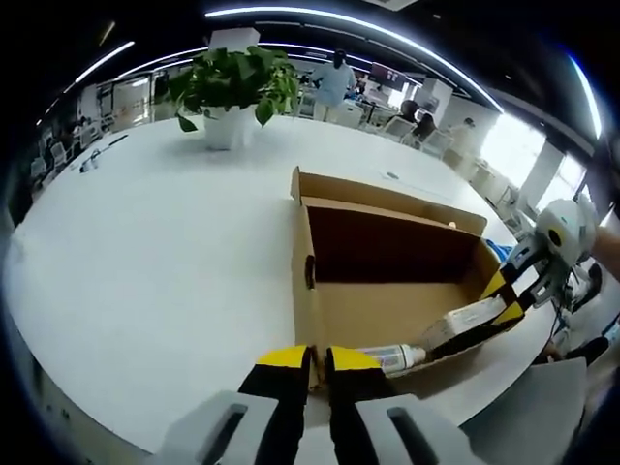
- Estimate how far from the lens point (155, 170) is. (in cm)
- about 34.3 cm
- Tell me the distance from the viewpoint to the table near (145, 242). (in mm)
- about 216 mm
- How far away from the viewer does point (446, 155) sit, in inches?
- about 107.9 in
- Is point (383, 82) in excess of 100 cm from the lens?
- yes
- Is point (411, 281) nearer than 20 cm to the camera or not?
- no
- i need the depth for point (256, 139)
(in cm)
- about 54.1 cm
